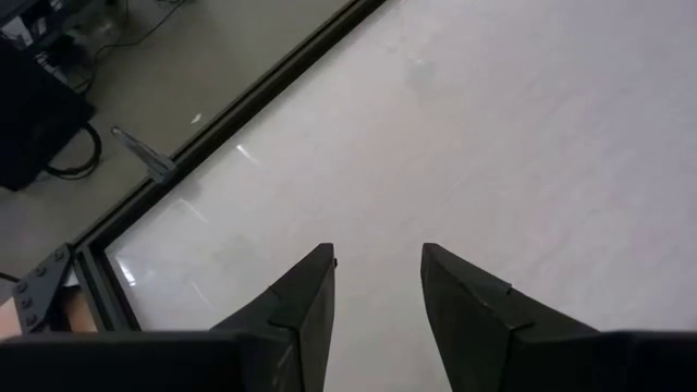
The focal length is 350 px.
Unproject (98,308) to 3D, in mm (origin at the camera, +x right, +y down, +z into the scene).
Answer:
(-221, 95, 305)

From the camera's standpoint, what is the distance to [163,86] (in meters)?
2.031

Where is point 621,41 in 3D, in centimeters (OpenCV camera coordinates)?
(23.2, -13.6, 30.0)

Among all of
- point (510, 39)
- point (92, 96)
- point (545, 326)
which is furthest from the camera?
point (92, 96)

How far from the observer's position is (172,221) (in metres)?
0.343

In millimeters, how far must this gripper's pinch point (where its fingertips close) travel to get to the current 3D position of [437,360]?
151

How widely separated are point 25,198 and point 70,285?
2165 mm

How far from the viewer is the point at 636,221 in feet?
0.761

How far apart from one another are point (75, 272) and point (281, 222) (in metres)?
0.208

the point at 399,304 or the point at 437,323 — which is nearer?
the point at 437,323

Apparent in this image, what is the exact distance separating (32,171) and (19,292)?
7.116ft

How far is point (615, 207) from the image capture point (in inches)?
9.42

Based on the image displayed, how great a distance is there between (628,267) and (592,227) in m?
0.032

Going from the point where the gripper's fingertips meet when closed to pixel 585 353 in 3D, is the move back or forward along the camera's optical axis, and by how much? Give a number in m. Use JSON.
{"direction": "back", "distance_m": 0.067}

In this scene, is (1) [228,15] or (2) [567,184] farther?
(1) [228,15]

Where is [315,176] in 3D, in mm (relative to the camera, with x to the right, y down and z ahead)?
(-33, -21, 321)

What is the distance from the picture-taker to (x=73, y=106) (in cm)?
199.6

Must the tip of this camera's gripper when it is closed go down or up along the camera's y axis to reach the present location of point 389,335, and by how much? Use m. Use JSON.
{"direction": "down", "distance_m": 0.074}

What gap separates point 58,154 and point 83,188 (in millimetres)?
417

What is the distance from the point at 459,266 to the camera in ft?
0.288

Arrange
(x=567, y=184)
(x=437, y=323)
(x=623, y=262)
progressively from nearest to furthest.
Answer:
(x=437, y=323), (x=623, y=262), (x=567, y=184)

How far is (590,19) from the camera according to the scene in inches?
12.57

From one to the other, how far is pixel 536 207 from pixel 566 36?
17.8 cm

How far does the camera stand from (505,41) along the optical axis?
0.334 metres

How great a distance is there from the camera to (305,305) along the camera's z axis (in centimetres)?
6.7

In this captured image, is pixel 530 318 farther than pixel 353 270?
No

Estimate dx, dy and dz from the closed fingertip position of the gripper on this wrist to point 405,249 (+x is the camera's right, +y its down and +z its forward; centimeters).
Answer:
(3.1, 1.9, 15.7)
